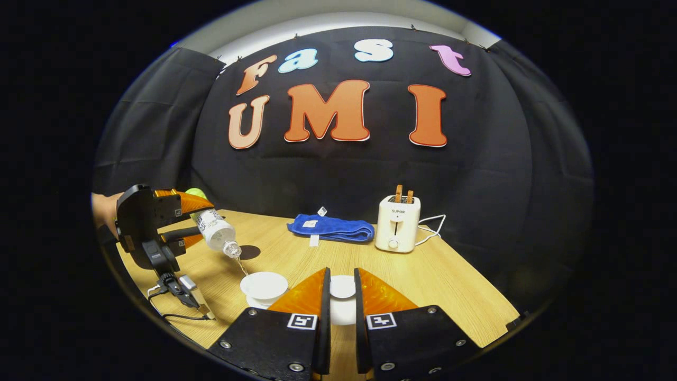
Prompt: Check whether the distance from the camera to the spot at <375, 232> exceeds 0.32 meters. (Y/N)
Response: Y

Prompt: Check whether the distance from the camera to the spot at <452, 225> exceeds 0.3 meters. (Y/N)
Response: Y

Prompt: Check whether the distance from the camera to the spot at <338, 245> exceeds 0.93 meters. (Y/N)
Response: N

Prompt: Check whether the distance from the camera to the spot at <389, 278> exceeds 0.5 meters. (Y/N)
Response: N

Prompt: Check whether the distance from the camera to the spot at <392, 265> exceeds 0.62 meters. (Y/N)
Response: N

